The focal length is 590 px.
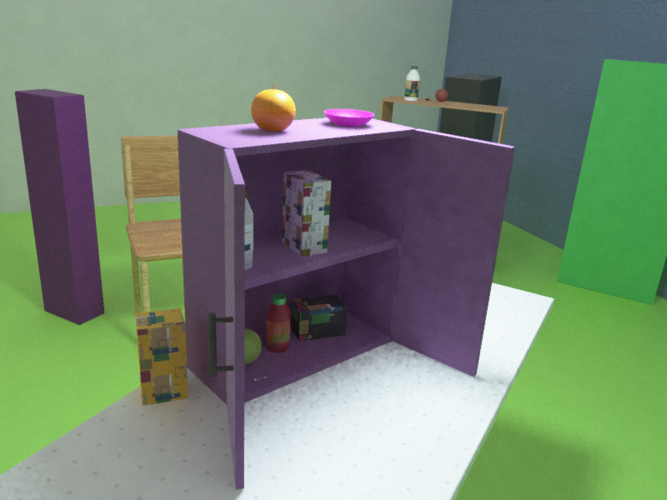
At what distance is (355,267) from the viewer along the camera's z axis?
1.451 meters

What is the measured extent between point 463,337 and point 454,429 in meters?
0.225

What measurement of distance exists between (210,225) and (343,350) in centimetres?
46.0

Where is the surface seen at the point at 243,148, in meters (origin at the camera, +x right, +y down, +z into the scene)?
(-0.149, -0.167, 0.974)

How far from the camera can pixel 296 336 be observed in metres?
1.379

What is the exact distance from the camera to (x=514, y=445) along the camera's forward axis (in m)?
2.105

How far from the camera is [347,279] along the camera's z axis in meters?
1.485

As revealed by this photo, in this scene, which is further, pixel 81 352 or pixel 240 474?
pixel 81 352

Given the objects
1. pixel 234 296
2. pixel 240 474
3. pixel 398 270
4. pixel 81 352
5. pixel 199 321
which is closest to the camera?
pixel 234 296

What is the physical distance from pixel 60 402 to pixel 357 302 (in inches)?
53.31

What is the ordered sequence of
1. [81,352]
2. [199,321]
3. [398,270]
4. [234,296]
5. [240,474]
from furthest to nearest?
[81,352]
[398,270]
[199,321]
[240,474]
[234,296]

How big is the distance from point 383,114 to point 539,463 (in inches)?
61.05

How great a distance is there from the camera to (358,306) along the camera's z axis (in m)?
1.471

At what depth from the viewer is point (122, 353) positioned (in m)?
2.513

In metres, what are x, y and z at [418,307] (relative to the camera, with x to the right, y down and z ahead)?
(0.191, 0.131, 1.338)

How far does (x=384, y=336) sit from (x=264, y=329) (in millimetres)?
285

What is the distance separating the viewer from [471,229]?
1202 millimetres

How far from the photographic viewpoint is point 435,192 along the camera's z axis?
1235 mm

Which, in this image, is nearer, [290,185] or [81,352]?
[290,185]

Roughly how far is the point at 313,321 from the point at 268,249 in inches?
9.07

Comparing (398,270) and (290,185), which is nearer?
(290,185)

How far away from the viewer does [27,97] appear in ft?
7.908

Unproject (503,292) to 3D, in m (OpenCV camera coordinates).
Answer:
(0.492, 0.122, 1.717)
